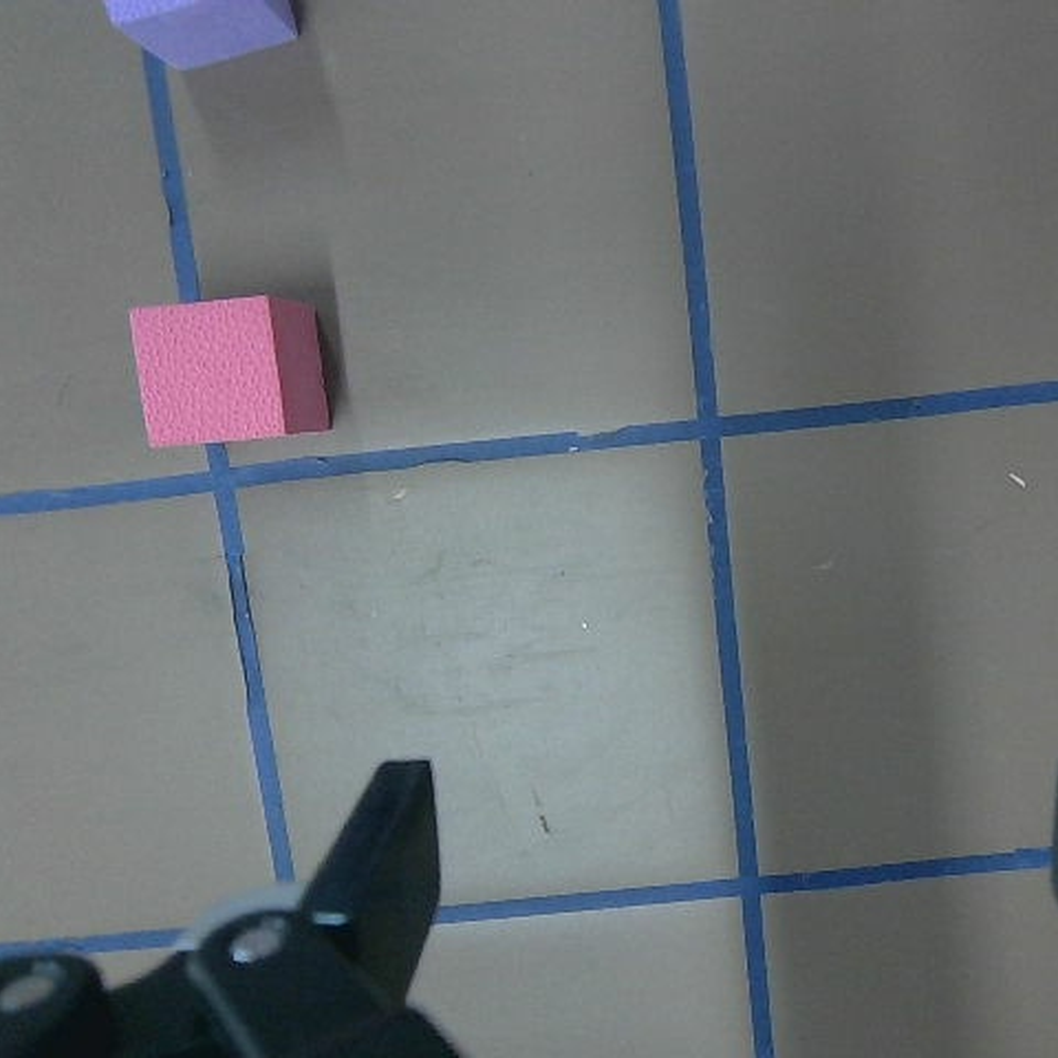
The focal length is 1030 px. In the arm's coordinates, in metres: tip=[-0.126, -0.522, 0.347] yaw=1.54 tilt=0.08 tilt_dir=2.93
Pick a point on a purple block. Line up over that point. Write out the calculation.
Purple block: at (190, 34)
Spot straight below the gripper: (700, 513)
Gap right in the picture ≈ -0.218 m
Gap up in the picture ≈ 0.214 m
Picture right, in the arm's axes = (cos(yaw), sin(yaw)) = (cos(1.54), sin(1.54)) = (0.031, 1.000)
Picture up, in the arm's axes = (-sin(yaw), cos(yaw)) = (-1.000, 0.031)
Move = gap right * picture right + gap up * picture up = -0.218 * (0.031, 1.000) + 0.214 * (-1.000, 0.031) = (-0.221, -0.211) m
New position = tip + move = (-0.126, -0.522) + (-0.221, -0.211) = (-0.347, -0.733) m
Distance to move = sqrt((-0.221)^2 + (-0.211)^2) = 0.306 m
Lined up to begin with (within 0.02 m)? 0.306 >= 0.02, so no
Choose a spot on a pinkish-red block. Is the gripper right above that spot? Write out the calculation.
Pinkish-red block: at (228, 369)
Spot straight below the gripper: (700, 513)
Gap right in the picture ≈ -0.201 m
Gap up in the picture ≈ 0.071 m
Picture right, in the arm's axes = (cos(yaw), sin(yaw)) = (cos(1.54), sin(1.54)) = (0.031, 1.000)
Picture up, in the arm's axes = (-sin(yaw), cos(yaw)) = (-1.000, 0.031)
Move = gap right * picture right + gap up * picture up = -0.201 * (0.031, 1.000) + 0.071 * (-1.000, 0.031) = (-0.077, -0.199) m
New position = tip + move = (-0.126, -0.522) + (-0.077, -0.199) = (-0.203, -0.721) m
Distance to move = sqrt((-0.077)^2 + (-0.199)^2) = 0.213 m
Lined up (within 0.02 m)? 0.213 >= 0.02, so no
